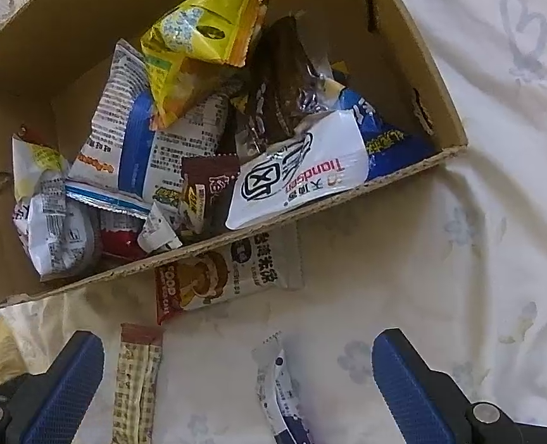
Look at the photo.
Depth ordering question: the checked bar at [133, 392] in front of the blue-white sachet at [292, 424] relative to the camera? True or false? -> false
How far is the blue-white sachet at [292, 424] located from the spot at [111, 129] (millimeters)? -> About 198 mm apart.
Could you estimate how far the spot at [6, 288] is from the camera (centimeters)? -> Close to 21.4 cm.
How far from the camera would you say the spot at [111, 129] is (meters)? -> Close to 0.220 m.
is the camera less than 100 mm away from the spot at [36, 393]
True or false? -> true
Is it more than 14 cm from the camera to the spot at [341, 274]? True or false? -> true
